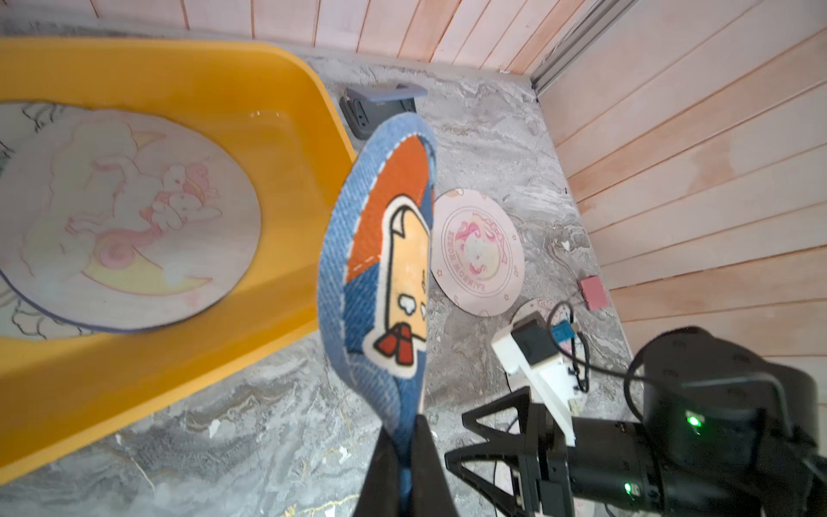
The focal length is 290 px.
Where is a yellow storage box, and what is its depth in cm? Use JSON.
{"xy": [188, 58], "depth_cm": 24.5}
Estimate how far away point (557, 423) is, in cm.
23.7
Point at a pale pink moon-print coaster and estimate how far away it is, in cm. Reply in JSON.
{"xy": [129, 219], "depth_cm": 23.3}
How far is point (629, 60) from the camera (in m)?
0.480
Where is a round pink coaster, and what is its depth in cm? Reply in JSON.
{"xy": [478, 253], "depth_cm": 40.9}
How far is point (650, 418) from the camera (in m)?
0.195
